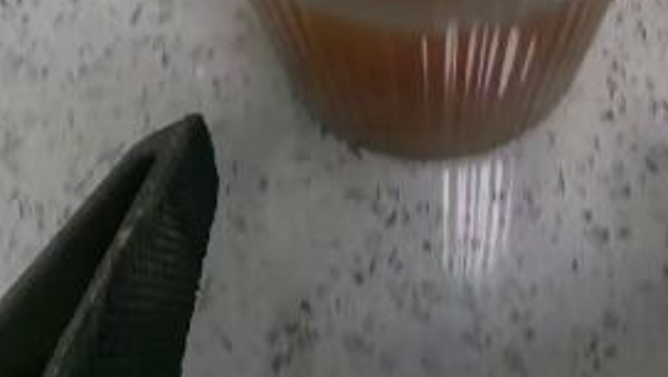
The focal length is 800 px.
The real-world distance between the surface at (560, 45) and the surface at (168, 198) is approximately 7.0 centimetres.
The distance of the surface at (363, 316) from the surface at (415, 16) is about 7.1 centimetres.
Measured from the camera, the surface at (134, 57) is 18.9 centimetres away.
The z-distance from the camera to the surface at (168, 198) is 10.7 centimetres.
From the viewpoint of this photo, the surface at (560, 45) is 13.3 centimetres away.
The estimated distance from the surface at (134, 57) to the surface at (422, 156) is 7.1 centimetres.
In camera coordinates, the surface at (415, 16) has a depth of 11.1 centimetres.
